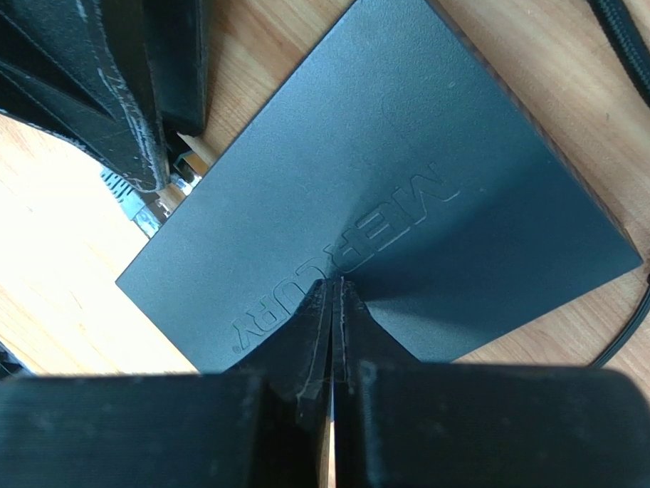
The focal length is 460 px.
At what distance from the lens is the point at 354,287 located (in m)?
0.150

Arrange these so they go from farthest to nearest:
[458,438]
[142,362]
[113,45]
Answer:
1. [142,362]
2. [113,45]
3. [458,438]

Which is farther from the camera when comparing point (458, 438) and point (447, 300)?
point (447, 300)

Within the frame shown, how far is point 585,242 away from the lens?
0.392 ft

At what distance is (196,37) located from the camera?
13.5 cm

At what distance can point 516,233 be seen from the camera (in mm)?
124

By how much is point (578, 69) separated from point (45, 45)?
0.454ft

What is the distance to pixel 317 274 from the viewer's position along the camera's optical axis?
0.153 m

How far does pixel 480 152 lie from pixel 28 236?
232mm

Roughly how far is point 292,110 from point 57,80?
6.1 centimetres

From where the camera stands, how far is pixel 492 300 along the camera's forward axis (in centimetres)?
13.6

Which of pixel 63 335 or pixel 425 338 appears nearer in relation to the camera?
pixel 425 338

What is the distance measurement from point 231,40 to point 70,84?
5.8 cm

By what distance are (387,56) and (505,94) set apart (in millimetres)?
31

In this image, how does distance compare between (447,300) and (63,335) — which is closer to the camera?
(447,300)

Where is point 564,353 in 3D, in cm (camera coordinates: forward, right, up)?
(16.0, 8.5, -3.9)

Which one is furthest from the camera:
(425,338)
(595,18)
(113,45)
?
(425,338)

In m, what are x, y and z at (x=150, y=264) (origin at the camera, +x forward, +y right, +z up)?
(0.179, -0.067, -0.008)

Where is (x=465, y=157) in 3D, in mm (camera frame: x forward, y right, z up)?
(121, 37, 23)

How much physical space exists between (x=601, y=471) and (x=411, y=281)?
0.114 m

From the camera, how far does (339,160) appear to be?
13.4cm

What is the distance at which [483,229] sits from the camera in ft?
0.418

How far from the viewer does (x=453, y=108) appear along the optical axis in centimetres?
11.7
